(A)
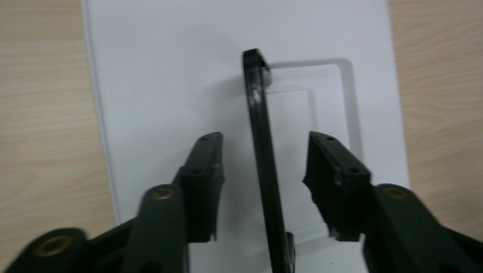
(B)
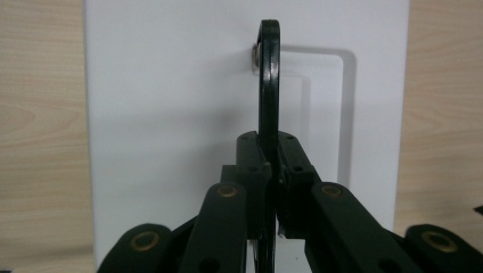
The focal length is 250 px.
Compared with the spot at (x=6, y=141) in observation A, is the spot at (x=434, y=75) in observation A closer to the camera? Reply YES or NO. NO.
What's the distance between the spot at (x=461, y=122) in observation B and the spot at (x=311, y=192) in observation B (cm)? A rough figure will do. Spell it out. Forty-five centimetres.
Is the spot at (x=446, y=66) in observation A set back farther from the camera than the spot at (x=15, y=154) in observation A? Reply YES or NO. YES.
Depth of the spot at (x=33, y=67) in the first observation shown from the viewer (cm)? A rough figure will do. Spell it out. Twenty-three centimetres.
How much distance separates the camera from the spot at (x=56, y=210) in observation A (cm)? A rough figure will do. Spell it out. Twenty-four centimetres.
